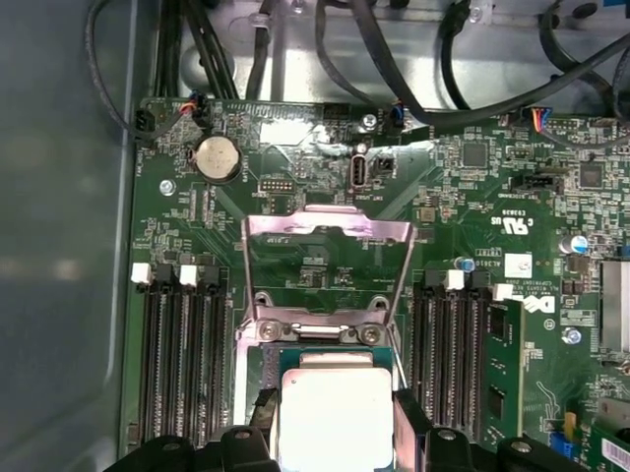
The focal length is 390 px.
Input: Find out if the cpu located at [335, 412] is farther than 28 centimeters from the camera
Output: Nope
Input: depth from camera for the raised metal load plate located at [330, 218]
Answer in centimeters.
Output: 13.5
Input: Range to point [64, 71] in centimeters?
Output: 13.6
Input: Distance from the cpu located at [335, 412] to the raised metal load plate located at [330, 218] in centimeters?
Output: 7.4
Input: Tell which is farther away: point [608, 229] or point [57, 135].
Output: point [608, 229]
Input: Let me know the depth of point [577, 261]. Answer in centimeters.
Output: 18.5
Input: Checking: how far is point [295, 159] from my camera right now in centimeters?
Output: 18.8
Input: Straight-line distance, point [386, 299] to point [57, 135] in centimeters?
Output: 14.8
